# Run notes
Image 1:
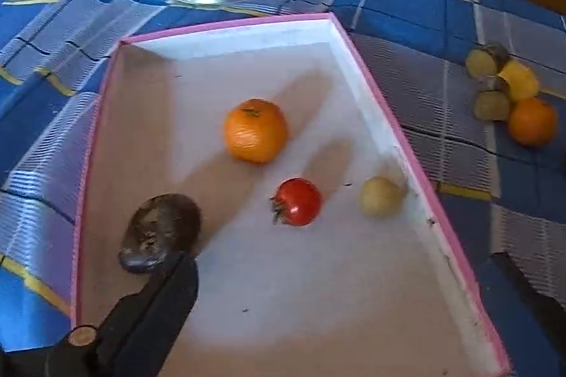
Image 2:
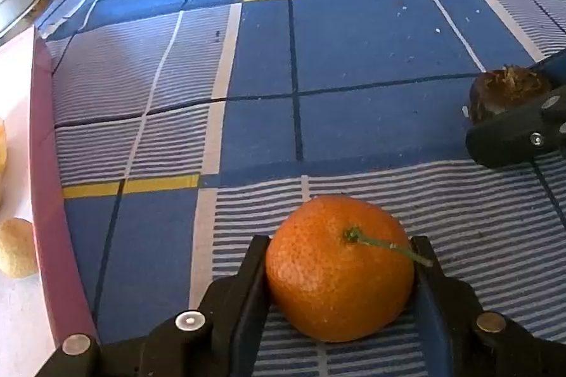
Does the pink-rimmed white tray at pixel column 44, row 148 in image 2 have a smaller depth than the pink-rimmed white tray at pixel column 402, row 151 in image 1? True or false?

true

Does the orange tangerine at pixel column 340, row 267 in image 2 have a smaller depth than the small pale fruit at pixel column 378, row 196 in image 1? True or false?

true

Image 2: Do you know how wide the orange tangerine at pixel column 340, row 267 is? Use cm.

3.7 centimeters

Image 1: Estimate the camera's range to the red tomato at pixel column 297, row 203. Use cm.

20.1 centimeters

